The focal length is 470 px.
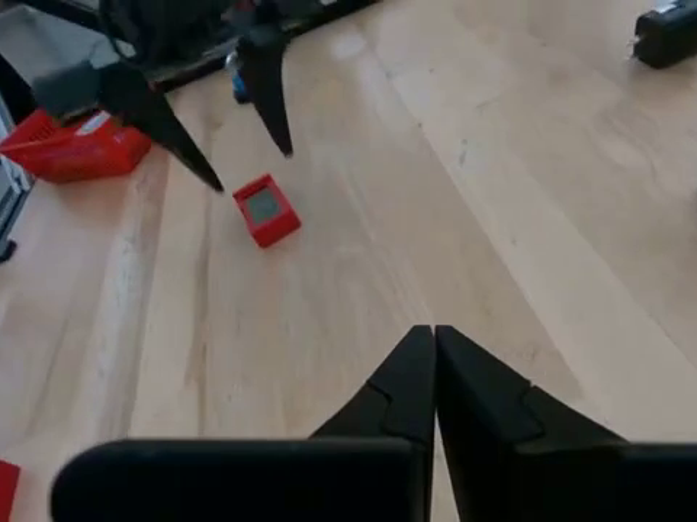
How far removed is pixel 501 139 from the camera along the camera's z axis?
333 millimetres

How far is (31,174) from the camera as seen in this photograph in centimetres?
58.4

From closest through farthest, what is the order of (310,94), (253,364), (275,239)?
1. (253,364)
2. (275,239)
3. (310,94)

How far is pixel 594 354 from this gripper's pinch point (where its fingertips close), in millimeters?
139

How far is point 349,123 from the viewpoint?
0.422 metres

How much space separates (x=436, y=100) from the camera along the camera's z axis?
39.7 centimetres

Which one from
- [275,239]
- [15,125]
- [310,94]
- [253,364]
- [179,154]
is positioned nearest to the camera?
[253,364]

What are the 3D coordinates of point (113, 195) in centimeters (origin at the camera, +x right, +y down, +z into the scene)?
(-23.2, -6.6, 48.8)

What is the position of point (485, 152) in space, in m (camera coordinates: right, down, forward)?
(0.098, -0.077, 0.330)

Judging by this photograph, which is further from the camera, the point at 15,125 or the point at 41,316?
the point at 15,125

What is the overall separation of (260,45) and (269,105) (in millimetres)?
39

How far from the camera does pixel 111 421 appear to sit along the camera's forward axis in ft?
0.944

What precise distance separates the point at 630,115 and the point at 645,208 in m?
0.090

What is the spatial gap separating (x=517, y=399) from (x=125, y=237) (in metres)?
0.421

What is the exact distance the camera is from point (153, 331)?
32.9 centimetres

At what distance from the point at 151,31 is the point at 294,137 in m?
0.172

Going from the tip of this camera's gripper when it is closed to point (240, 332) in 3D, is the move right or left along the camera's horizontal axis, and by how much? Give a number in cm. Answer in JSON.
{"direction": "left", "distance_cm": 8.6}

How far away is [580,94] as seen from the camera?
1.101ft

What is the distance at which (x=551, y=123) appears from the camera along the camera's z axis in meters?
0.325

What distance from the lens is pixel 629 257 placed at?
233 millimetres

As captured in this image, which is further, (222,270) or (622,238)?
(222,270)

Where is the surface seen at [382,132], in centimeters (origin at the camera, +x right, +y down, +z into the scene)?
(2.9, -10.7, 39.4)

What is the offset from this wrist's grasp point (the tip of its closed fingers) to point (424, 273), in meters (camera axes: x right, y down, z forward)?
(0.026, -0.012, 0.169)

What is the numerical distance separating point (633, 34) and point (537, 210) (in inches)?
8.31

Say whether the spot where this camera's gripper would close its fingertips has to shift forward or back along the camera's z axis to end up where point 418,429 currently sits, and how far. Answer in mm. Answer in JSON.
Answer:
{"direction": "back", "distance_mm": 48}

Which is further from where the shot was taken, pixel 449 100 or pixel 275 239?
pixel 449 100

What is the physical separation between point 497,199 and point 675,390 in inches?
5.93
